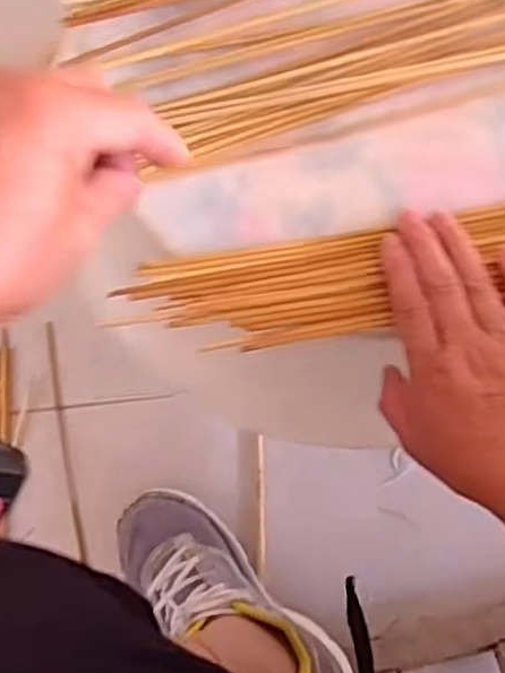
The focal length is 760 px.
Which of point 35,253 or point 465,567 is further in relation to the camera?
point 465,567

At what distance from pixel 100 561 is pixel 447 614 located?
321 millimetres

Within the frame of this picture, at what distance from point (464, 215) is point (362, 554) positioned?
405 millimetres

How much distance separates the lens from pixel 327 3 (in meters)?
0.442

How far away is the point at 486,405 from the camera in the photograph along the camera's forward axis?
396 mm

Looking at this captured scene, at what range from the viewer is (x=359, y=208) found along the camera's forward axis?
0.433m

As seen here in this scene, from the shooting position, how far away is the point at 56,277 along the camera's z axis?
254mm

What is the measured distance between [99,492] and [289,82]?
45.2 centimetres

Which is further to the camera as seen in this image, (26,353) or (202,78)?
(26,353)

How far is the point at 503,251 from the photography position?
415 mm

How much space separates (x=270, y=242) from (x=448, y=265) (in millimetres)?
101

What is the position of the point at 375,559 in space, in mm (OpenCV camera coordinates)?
(115, 207, 719)

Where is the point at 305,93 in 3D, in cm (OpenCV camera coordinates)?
(3.1, -14.3, 44.0)

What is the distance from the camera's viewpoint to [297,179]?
43.7 centimetres

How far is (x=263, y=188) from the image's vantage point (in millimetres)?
437

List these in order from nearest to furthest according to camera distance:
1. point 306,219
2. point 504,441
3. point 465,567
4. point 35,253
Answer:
1. point 35,253
2. point 504,441
3. point 306,219
4. point 465,567

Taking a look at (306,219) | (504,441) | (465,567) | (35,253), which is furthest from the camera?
(465,567)

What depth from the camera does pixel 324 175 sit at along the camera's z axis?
0.436 metres

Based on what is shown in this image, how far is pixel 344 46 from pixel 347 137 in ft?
0.180

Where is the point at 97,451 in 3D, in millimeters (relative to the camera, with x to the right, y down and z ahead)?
(-145, 108, 742)

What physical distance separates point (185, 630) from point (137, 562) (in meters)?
0.097

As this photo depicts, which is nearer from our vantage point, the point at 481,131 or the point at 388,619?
the point at 481,131

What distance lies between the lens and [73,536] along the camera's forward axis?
0.732 metres
